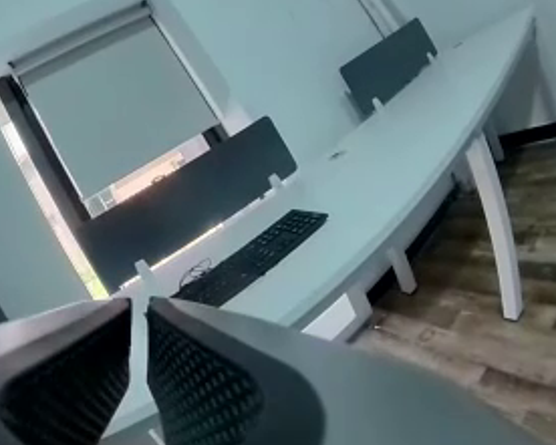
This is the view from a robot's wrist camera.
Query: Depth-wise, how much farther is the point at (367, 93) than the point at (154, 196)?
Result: The point at (367, 93) is farther from the camera than the point at (154, 196) by 42.6 centimeters.
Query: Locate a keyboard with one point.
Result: (254, 252)
